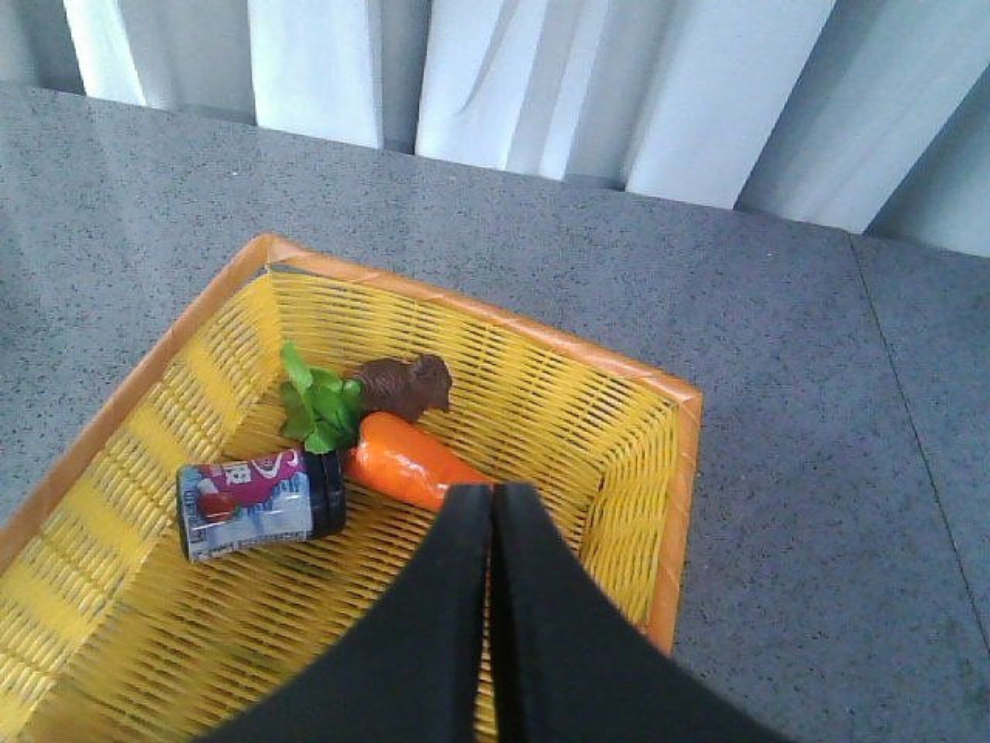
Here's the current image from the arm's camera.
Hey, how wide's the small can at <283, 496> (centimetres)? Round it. about 4 centimetres
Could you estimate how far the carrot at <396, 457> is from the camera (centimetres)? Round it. about 40 centimetres
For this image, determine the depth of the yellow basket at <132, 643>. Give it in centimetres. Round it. about 37 centimetres
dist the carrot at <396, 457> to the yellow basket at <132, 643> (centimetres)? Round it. about 15 centimetres
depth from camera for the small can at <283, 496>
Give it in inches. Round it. about 15 inches
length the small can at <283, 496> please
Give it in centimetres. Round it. about 8 centimetres
